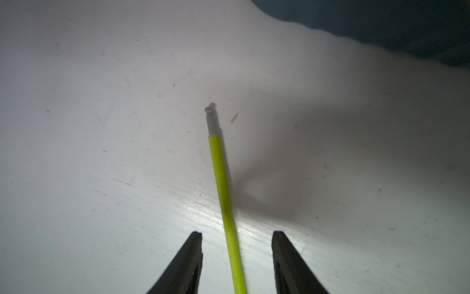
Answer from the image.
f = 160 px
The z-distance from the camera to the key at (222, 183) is 11.9 centimeters.
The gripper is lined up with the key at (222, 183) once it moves 1.1 centimeters left and 1.2 centimeters up.
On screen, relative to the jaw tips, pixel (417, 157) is higher.
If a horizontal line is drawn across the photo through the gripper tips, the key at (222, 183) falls above it.
